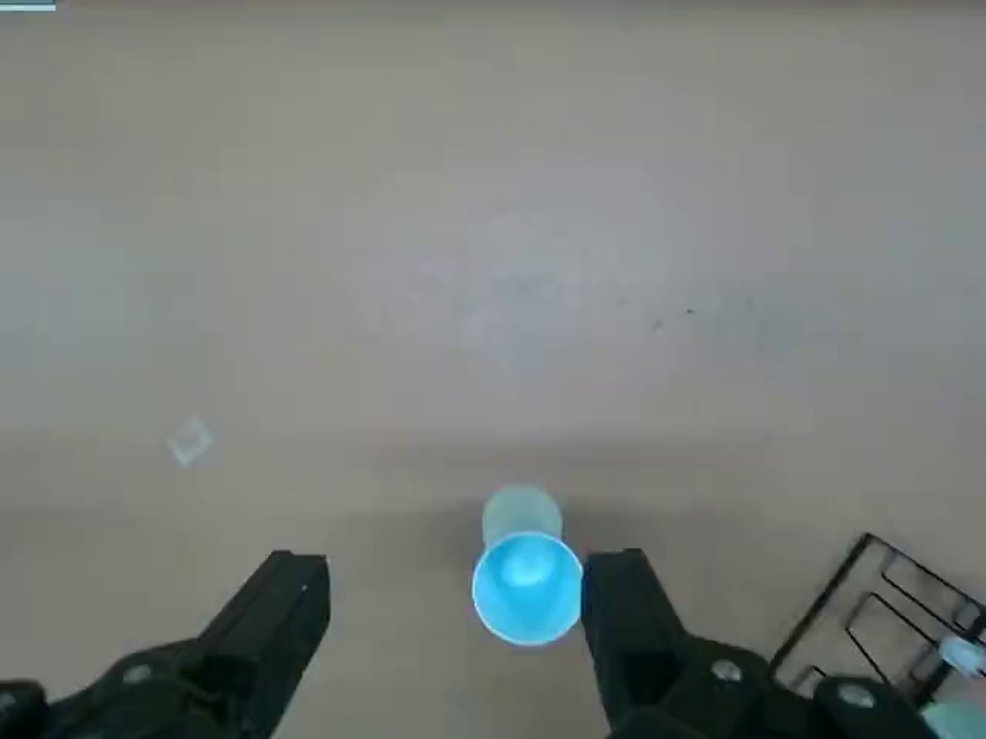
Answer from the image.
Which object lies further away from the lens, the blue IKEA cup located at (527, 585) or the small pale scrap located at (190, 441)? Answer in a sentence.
When the blue IKEA cup located at (527, 585) and the small pale scrap located at (190, 441) are compared by camera distance, the farther is the small pale scrap.
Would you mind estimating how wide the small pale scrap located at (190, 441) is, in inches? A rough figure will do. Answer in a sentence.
From the image, the width of the small pale scrap located at (190, 441) is estimated at 2 in.
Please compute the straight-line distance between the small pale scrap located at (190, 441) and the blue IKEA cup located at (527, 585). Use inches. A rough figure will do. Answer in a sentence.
The actual distance between the small pale scrap located at (190, 441) and the blue IKEA cup located at (527, 585) is close to 14 in.
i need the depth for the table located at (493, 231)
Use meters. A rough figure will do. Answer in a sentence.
The table located at (493, 231) lies at roughly 0.55 m from the camera.
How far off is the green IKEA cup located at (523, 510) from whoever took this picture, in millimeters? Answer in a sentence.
In camera coordinates, the green IKEA cup located at (523, 510) has a depth of 501 mm.
